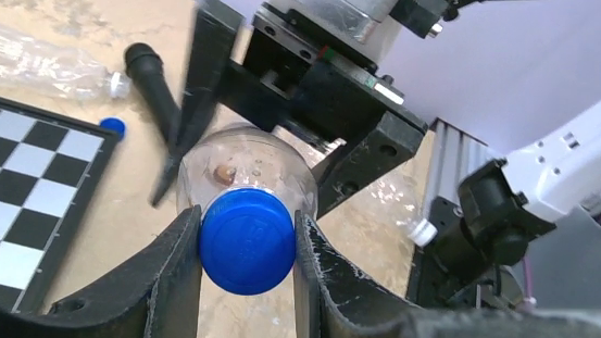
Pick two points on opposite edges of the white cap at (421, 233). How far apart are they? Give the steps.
True size ≈ 3.1 cm
Edge pixels: (414, 242), (432, 223)
Apparent size = √((432 - 414)² + (242 - 223)²) = 26 px
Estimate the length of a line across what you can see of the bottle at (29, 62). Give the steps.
True size ≈ 5.6 cm
Edge pixels: (23, 86), (36, 39)
Apparent size = √((36 - 23)² + (86 - 39)²) = 49 px
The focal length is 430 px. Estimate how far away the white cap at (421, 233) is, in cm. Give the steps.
Depth = focal length × true size / apparent size = 430 × 3.1 / 26 = 51.3 cm
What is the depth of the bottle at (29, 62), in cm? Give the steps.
Depth = focal length × true size / apparent size = 430 × 5.6 / 49 = 49.1 cm
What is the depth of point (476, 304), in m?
0.482
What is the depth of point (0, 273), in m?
0.338
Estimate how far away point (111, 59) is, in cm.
58.2
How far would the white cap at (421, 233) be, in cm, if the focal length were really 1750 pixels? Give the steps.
Depth = focal length × true size / apparent size = 1750 × 3.1 / 26 = 208.7 cm
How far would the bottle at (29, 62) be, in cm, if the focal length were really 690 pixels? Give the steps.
Depth = focal length × true size / apparent size = 690 × 5.6 / 49 = 78.9 cm
